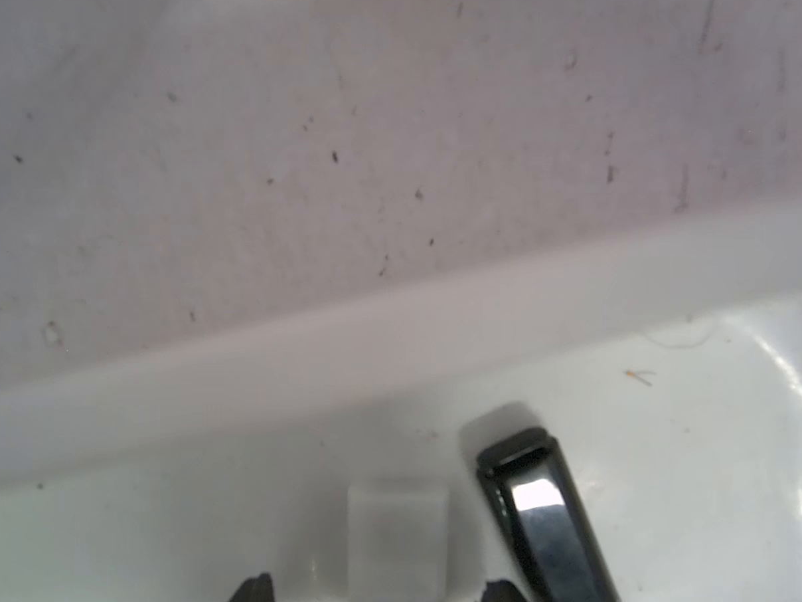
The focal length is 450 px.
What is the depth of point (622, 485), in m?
0.099
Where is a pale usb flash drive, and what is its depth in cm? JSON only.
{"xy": [397, 574], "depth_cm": 9.6}
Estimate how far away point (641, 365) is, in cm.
9.4
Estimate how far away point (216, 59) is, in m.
0.085
